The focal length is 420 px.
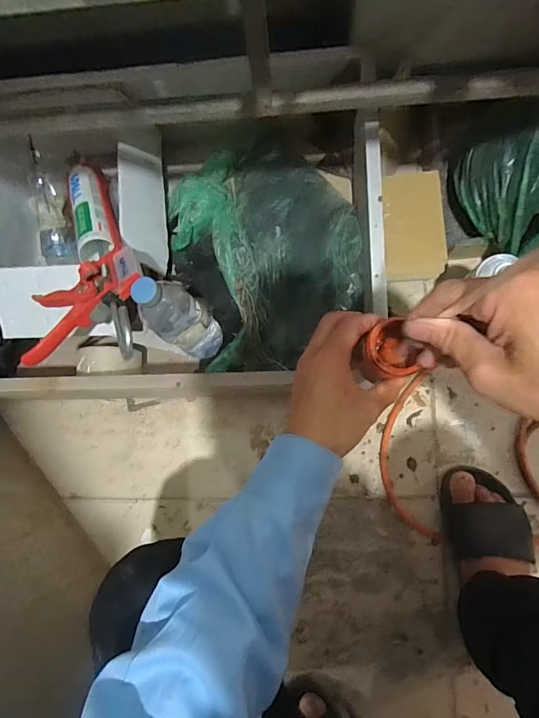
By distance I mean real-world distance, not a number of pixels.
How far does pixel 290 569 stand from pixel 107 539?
444mm

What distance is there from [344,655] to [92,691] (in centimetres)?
46.6

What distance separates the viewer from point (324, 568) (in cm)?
61.9

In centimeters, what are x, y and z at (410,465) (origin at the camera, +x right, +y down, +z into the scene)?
(21.2, 16.3, 63.4)

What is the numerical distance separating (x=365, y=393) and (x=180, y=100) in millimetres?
519

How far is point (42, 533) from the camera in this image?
588 millimetres

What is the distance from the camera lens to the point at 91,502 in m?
0.666

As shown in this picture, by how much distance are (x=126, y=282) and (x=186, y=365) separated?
21.2 cm

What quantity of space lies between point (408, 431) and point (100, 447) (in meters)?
0.491

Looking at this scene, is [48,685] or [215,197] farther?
[215,197]

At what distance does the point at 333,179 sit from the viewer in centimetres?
68.6

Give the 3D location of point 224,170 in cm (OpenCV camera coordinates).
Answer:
(-6.9, -28.3, 65.7)

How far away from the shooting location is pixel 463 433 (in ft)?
2.081

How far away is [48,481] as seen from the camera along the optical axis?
66.1cm

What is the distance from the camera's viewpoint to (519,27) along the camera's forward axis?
0.568 meters

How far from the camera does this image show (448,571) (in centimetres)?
61.0

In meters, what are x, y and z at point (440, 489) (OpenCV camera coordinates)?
(0.255, 0.196, 0.626)

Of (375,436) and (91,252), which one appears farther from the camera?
(375,436)

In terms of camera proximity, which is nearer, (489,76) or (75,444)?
(489,76)

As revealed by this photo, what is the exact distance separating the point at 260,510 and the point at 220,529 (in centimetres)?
3.3

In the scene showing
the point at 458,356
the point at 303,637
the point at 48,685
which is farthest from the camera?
the point at 303,637

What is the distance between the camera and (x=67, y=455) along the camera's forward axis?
2.226 ft

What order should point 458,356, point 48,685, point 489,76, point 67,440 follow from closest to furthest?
point 458,356, point 48,685, point 489,76, point 67,440
